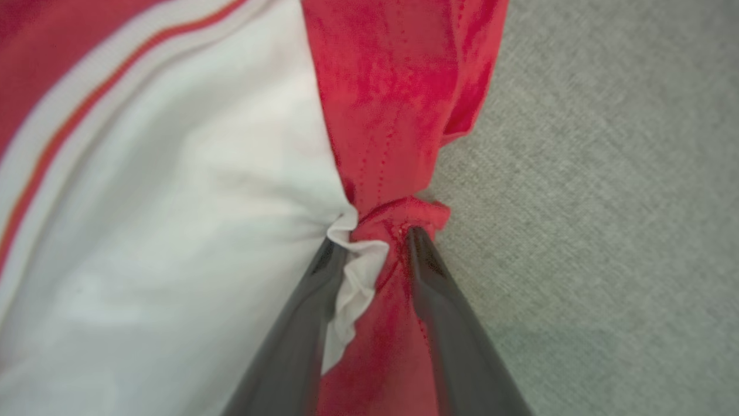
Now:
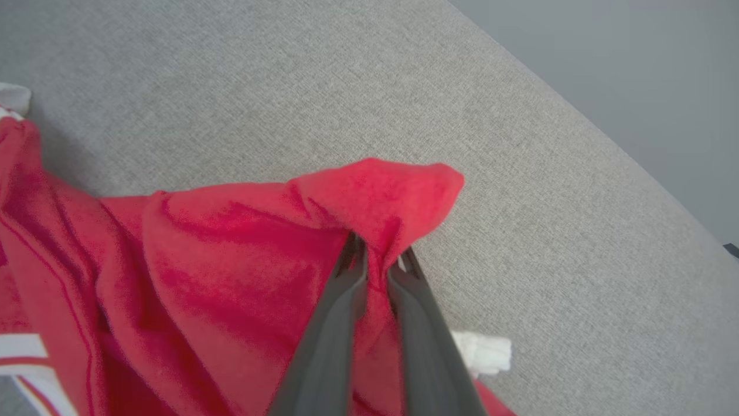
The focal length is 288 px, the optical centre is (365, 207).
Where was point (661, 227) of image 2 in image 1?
out of view
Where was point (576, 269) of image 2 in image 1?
out of view
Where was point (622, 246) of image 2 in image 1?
out of view
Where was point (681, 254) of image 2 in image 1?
out of view
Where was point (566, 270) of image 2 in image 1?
out of view
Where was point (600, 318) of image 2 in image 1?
out of view
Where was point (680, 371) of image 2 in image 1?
out of view
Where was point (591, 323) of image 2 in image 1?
out of view
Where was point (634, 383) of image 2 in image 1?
out of view
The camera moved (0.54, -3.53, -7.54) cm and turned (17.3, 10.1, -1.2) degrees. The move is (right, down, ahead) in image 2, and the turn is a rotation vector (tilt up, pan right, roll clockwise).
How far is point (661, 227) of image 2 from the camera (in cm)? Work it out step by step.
Match in image 1: out of view, so can't triangulate
Depth ≈ 21.7 cm
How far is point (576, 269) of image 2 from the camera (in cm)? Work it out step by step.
Match in image 1: out of view, so can't triangulate
Depth ≈ 19.0 cm
